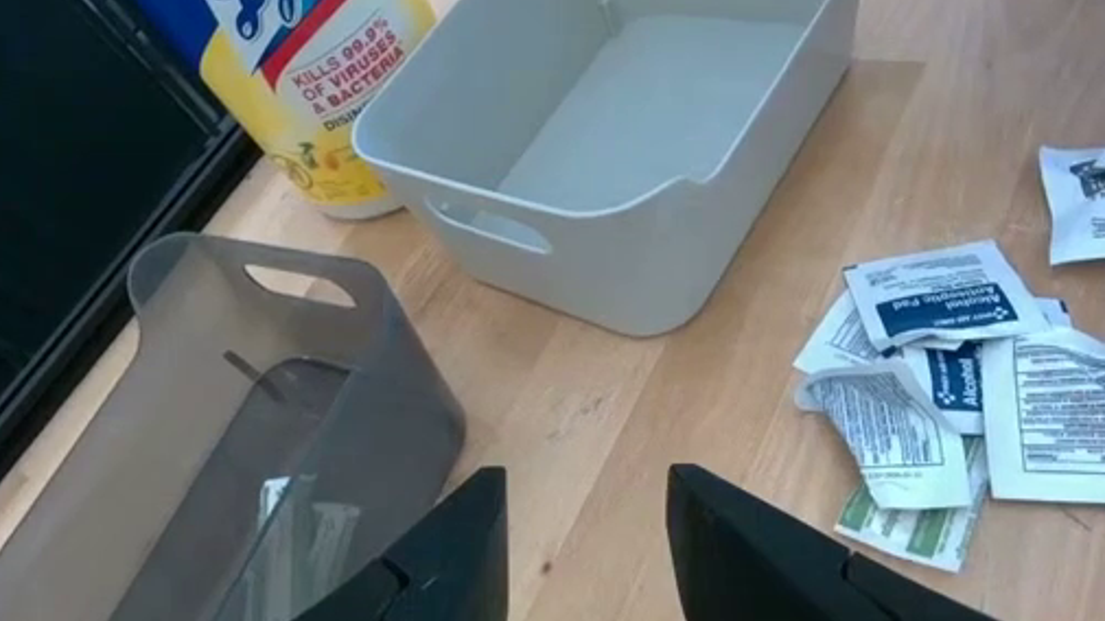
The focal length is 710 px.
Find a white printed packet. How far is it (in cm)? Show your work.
Pixel: (900, 438)
Edges: (841, 371), (948, 507)
Size in the image = √((948 - 841)² + (507 - 371)²) = 173 px
Actual size ≈ 5.0 cm
Depth = focal length × actual size / size in the image = 710 × 5.0 / 173 = 20.5 cm
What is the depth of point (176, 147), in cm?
203.8
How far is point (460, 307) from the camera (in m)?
0.318
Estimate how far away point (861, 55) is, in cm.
31.0
